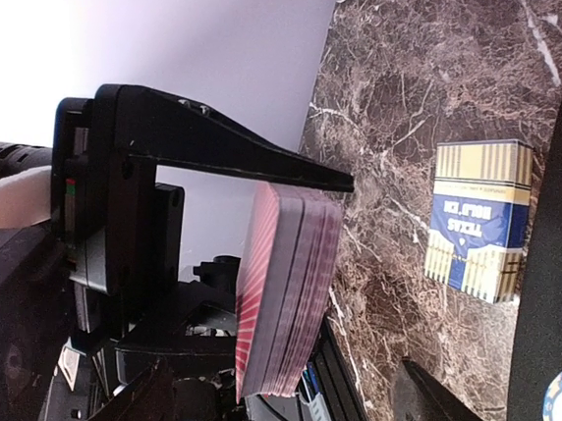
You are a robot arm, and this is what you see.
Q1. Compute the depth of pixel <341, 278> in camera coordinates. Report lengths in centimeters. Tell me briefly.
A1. The distance from the camera to pixel <341, 278> is 37.0 cm.

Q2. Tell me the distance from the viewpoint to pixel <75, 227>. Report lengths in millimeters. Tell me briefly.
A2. The estimated depth of pixel <75, 227> from the camera is 97 mm.

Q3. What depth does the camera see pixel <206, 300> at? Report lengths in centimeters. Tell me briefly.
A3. Pixel <206, 300> appears at a camera distance of 15.7 cm.

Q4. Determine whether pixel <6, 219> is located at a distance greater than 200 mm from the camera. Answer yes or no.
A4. no

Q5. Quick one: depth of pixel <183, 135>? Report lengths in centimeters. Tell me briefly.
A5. Pixel <183, 135> sits 9.4 cm from the camera.

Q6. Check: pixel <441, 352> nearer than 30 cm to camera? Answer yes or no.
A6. yes

